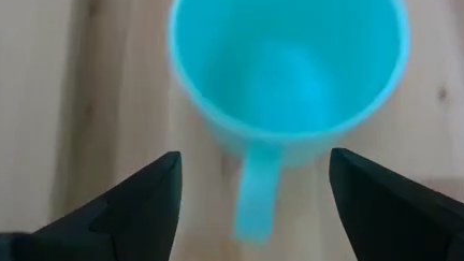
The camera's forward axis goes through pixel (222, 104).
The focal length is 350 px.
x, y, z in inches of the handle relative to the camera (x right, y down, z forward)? (0.5, 1.2, 4.8)
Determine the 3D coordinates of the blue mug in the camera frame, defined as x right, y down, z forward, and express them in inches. (1.5, -1.4, 7.6)
